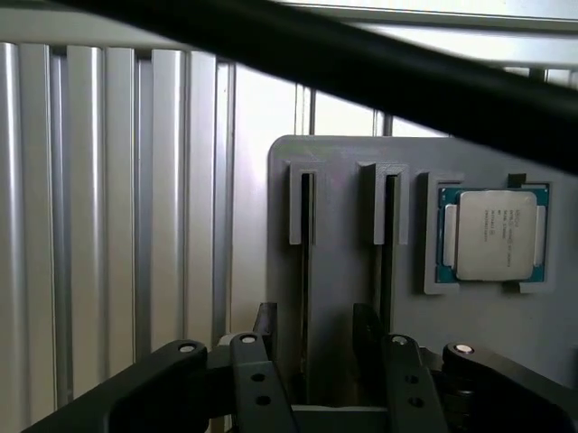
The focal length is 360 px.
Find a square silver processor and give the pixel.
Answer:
(492,236)

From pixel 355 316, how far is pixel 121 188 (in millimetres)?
129

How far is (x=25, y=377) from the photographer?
0.181 metres

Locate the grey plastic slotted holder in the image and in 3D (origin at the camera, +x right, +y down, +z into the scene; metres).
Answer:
(348, 158), at (0.029, -0.031, 0.174)

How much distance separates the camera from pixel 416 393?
7.9 centimetres

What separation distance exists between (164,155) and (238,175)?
39 millimetres

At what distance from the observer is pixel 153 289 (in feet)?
0.594

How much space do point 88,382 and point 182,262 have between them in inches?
3.12

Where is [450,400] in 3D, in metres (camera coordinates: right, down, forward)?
(0.044, 0.049, 0.095)

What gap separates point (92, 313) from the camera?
180 mm

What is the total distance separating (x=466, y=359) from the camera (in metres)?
0.098

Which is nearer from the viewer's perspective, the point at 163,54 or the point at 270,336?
the point at 270,336

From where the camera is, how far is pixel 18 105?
17.4 cm

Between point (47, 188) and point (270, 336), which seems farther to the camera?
point (47, 188)

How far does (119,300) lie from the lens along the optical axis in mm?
181

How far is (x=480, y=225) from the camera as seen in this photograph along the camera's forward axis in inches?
6.42

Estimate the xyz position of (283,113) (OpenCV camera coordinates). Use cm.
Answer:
(-0.3, -5.4, 17.9)

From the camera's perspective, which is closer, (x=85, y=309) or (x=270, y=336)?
(x=270, y=336)

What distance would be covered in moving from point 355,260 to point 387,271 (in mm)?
17
